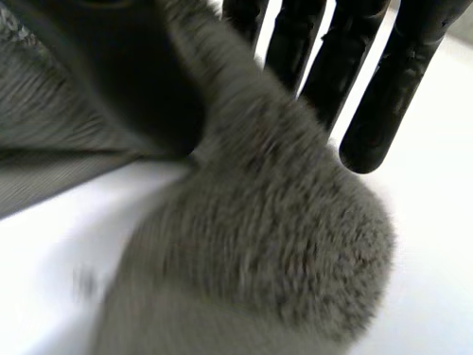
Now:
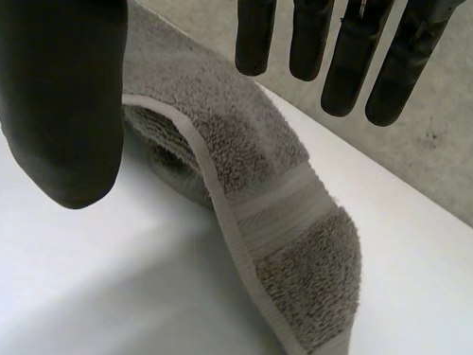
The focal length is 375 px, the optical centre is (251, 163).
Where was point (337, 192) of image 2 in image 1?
hidden
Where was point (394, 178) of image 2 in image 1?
[455, 40]
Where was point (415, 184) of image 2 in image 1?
out of view
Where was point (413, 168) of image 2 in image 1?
out of view
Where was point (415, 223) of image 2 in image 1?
out of view
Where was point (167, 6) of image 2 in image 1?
out of view
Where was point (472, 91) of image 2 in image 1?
out of view
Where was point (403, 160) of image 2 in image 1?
[463, 23]
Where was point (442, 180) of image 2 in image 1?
out of view
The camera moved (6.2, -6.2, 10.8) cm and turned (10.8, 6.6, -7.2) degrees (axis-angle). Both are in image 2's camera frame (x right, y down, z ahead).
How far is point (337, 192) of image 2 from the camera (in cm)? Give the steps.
Same point in image 1: hidden, so can't triangulate
Estimated depth: about 42.6 cm
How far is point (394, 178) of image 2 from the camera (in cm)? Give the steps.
Same point in image 1: (455, 40)
Lens distortion: small
With the camera's turn undone = (455, 40) rotated by (-10.8, -6.6, 7.2) degrees = (404, 140)
Disparity in y = 140 - 178 = -38 px
Pixels from centre = 140 - 163 = -23 px
Depth = (focal length * move down - pixels from centre * move ahead) / disparity = (375 * (-6.2) - (-23) * 10.8) / (-38) = (-2325 - (-248.4)) / (-38) = -2076.6 / (-38) = 54.6 cm
